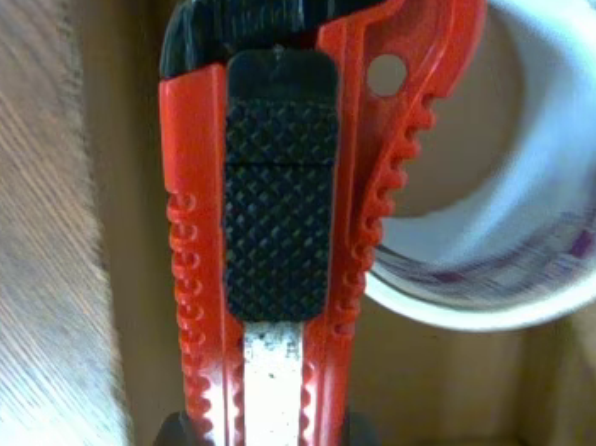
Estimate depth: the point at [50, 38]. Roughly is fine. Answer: The depth is 17 cm.
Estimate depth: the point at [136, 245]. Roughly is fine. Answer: The depth is 19 cm.
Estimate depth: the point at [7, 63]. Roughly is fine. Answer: The depth is 17 cm.
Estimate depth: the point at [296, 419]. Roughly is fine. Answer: The depth is 8 cm.
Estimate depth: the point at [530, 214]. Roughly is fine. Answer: The depth is 16 cm.
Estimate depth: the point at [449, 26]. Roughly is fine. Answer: The depth is 7 cm.
